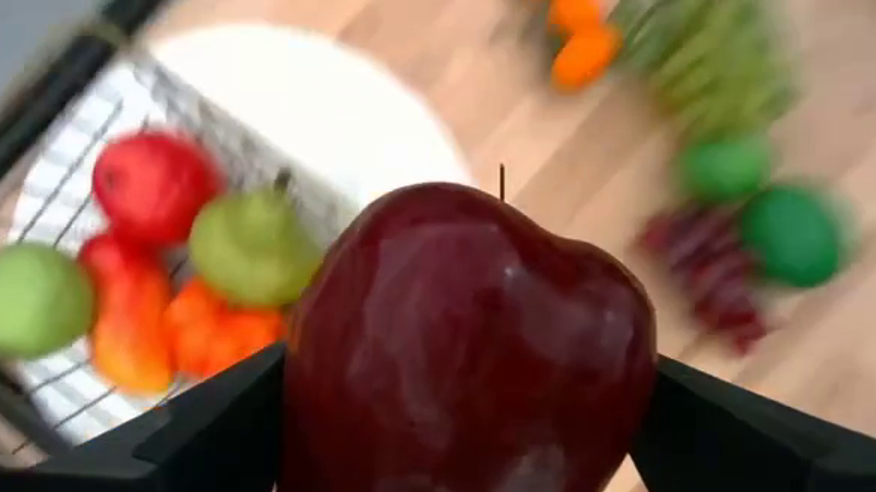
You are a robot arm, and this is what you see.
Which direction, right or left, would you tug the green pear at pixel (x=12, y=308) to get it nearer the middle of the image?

Right

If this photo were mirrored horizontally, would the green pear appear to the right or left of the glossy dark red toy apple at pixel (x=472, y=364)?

Right

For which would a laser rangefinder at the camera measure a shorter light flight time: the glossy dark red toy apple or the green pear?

The glossy dark red toy apple

